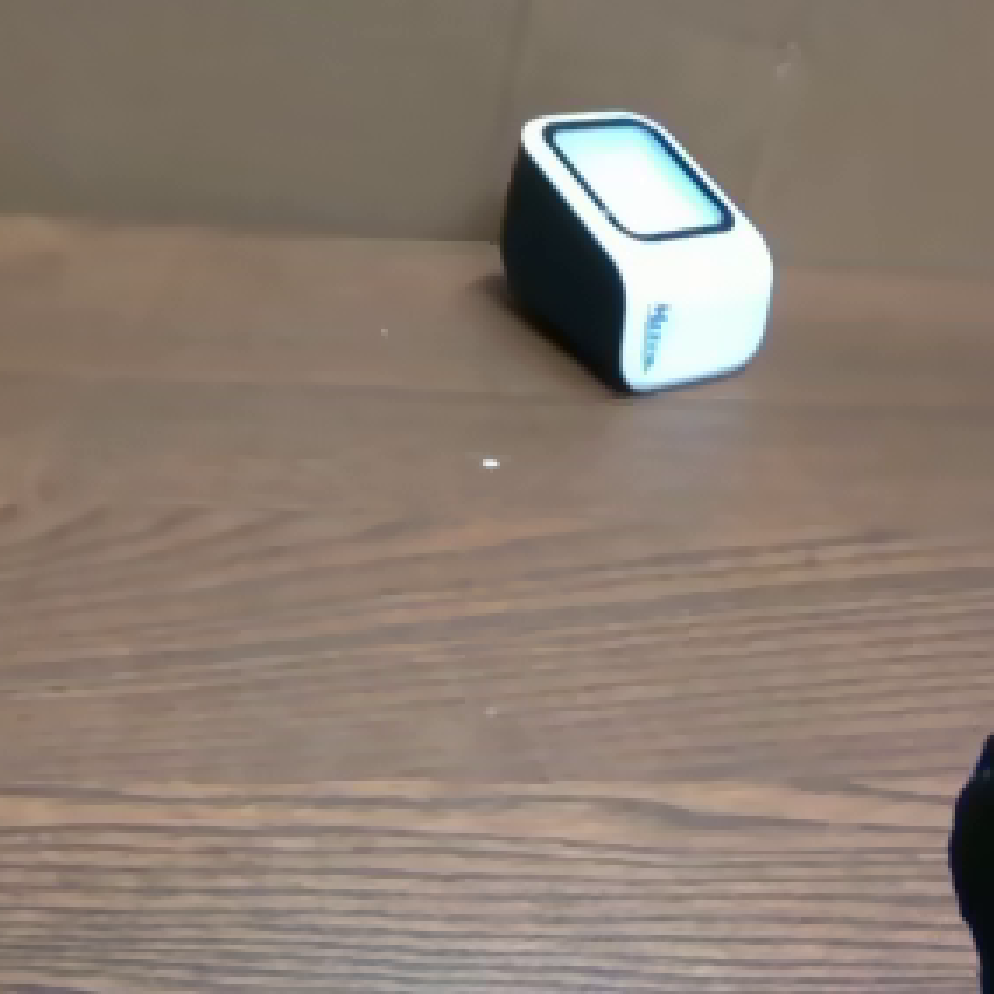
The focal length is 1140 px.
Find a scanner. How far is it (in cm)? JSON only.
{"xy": [638, 295], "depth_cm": 48.4}
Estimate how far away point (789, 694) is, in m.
0.35
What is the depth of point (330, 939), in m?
0.27
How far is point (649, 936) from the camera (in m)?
0.28
